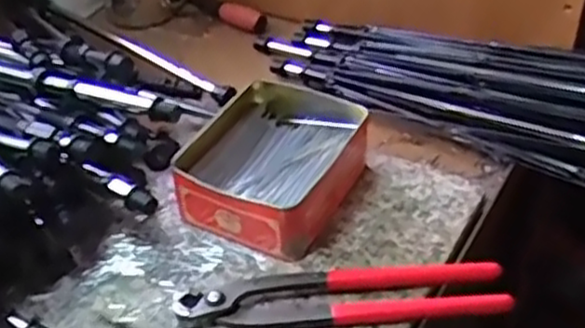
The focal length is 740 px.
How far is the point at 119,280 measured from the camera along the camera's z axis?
18.83 inches

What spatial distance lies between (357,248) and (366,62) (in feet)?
0.73

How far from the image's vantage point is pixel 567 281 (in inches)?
60.79

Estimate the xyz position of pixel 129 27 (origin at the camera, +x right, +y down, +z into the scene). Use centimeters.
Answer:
(-17.1, -14.3, 77.1)

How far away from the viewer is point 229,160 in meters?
0.52

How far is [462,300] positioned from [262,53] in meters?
0.36

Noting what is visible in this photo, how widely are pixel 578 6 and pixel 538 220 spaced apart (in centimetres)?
88.5

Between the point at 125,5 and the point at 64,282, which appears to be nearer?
the point at 64,282

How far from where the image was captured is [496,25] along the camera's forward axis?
0.67 metres

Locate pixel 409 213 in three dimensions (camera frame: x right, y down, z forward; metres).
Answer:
(0.081, 0.034, 0.515)

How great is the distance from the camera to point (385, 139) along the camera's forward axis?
0.63 metres

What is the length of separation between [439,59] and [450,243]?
19.9 cm

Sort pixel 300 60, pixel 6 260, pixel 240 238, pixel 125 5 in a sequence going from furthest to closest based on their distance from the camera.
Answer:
1. pixel 125 5
2. pixel 300 60
3. pixel 240 238
4. pixel 6 260

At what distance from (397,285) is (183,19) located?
44.6cm

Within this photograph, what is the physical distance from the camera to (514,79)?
1.945ft

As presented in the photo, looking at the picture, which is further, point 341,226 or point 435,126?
point 435,126

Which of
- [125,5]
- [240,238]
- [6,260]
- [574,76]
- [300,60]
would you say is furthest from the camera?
[125,5]

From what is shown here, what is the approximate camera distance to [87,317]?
455 mm

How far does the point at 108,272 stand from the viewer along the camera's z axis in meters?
0.48

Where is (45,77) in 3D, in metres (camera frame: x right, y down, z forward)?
(-0.167, -0.058, 0.496)

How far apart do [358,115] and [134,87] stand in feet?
0.57

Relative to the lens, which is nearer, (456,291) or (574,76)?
(456,291)

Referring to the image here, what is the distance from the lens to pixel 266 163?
20.57 inches
